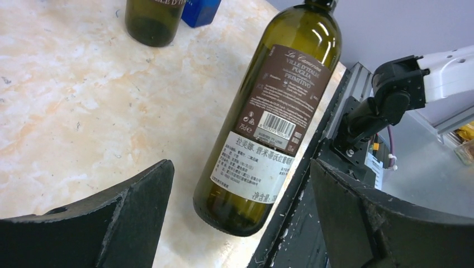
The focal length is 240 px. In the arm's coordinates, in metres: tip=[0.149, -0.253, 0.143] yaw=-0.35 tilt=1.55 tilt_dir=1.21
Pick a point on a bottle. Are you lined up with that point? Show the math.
Bottle: pixel (295, 58)
Spot straight below the gripper: (204, 207)
Error right in the picture ≈ 0.032 m
Error up in the picture ≈ 0.087 m
Picture right, in the arm's axes = (cos(yaw), sin(yaw)) = (cos(-0.35), sin(-0.35)) = (0.939, -0.343)
Picture up, in the arm's axes = (-sin(yaw), cos(yaw)) = (0.343, 0.939)
Move = error right * picture right + error up * picture up = 0.032 * (0.939, -0.343) + 0.087 * (0.343, 0.939) = (0.060, 0.071) m
New position = tip + move = (0.149, -0.253) + (0.060, 0.071) = (0.209, -0.182) m
Length of the move = sqrt(0.060^2 + 0.071^2) = 0.093 m
Lined up (within 0.02 m)? 0.093 >= 0.02, so no
